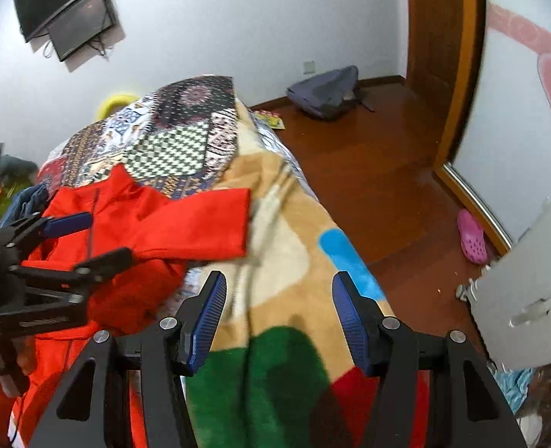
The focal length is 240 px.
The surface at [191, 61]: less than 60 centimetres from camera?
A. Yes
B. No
B.
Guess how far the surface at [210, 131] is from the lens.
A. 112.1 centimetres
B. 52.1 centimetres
B.
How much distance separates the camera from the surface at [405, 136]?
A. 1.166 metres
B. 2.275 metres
A.
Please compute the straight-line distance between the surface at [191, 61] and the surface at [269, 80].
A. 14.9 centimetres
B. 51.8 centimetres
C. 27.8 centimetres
B.
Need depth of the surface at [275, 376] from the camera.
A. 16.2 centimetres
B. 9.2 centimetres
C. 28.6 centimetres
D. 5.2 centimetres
A.
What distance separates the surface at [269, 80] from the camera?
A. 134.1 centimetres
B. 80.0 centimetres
A.
